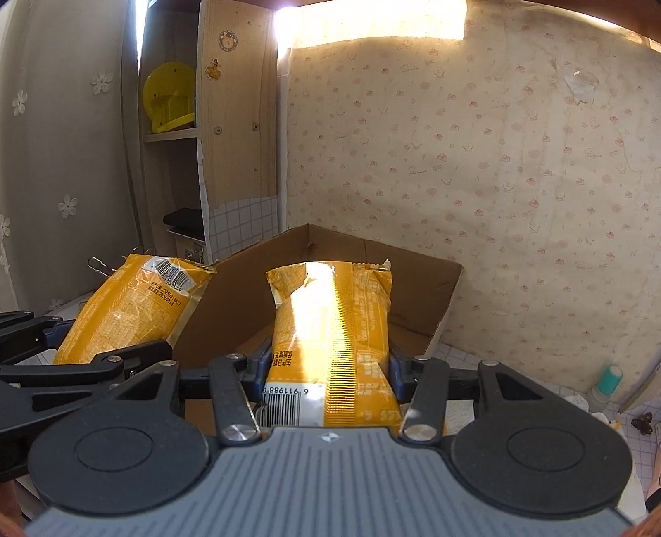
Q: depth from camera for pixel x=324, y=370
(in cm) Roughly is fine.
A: 10 centimetres
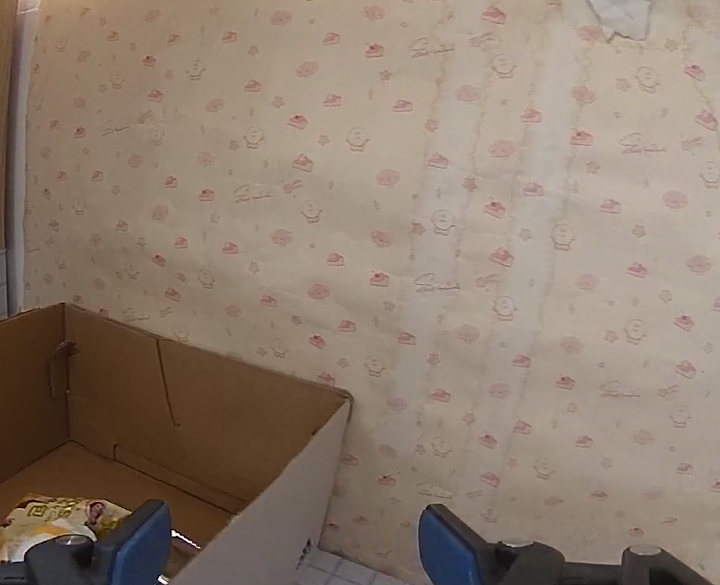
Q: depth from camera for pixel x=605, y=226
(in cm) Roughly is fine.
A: 26 centimetres
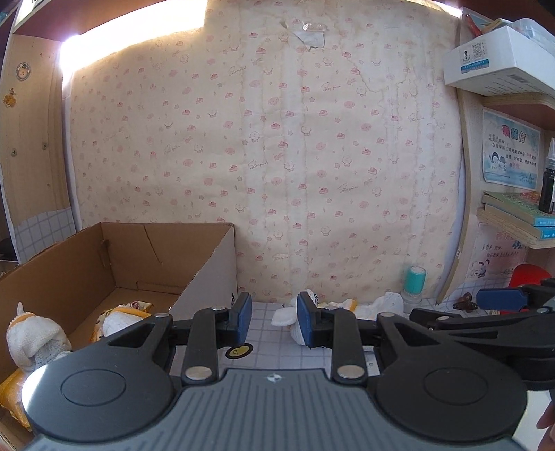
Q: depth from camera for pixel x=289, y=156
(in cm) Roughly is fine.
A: 29 centimetres
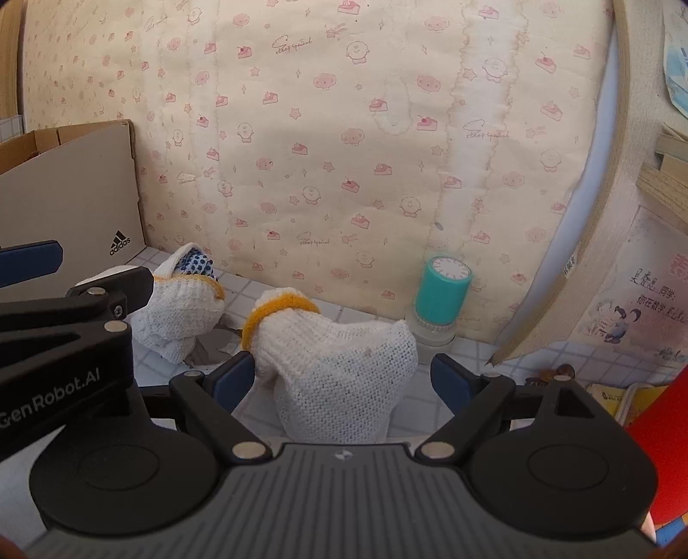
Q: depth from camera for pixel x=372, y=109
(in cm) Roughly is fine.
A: 14 centimetres
